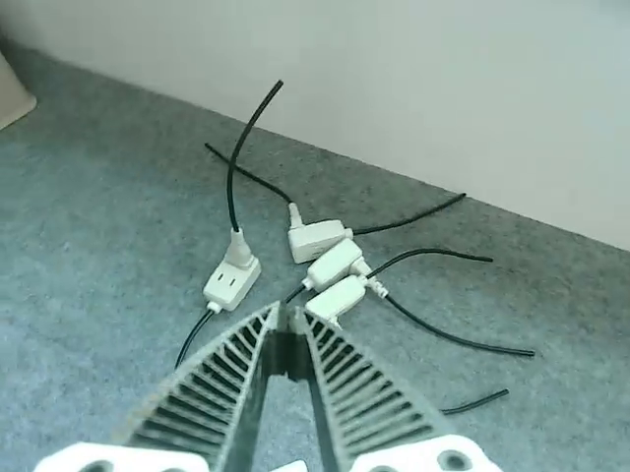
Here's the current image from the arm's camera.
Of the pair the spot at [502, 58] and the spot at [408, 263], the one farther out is the spot at [408, 263].
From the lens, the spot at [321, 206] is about 43.8 cm away.
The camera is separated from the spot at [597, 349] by 35.8 cm.
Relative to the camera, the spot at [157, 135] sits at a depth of 49.2 cm.
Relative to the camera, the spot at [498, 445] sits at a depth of 32.1 cm.
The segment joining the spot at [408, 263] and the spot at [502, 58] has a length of 18.0 cm.
